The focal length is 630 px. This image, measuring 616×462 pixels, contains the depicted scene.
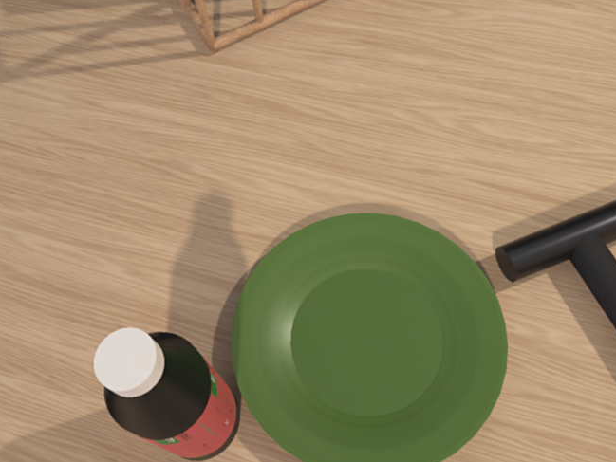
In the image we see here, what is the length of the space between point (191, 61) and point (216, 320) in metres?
0.251

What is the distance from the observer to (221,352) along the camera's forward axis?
444mm

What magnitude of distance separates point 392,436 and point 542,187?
0.221 metres

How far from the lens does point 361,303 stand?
1.471 ft

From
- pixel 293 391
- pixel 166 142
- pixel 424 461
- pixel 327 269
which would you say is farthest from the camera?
pixel 166 142

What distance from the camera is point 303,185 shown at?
1.643 ft

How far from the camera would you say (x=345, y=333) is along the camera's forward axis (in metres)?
0.439

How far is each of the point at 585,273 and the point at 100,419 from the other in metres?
0.346

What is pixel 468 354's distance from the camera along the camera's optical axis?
42.0 centimetres

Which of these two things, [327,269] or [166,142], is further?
[166,142]

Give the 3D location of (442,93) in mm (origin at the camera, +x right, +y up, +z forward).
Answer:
(113, 115, 530)

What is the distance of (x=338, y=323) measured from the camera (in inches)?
17.45

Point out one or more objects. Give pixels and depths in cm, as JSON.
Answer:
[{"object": "bottle", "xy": [166, 393], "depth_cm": 30.7}, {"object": "hammer", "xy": [600, 271], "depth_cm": 42.4}, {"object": "plate", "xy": [369, 346], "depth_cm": 43.4}]

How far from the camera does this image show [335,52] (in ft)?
1.837

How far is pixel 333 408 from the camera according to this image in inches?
16.42

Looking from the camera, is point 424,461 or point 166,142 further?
point 166,142

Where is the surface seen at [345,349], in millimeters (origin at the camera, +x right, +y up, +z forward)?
(25, -82, 434)

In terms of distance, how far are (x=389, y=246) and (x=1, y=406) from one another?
30.0 centimetres
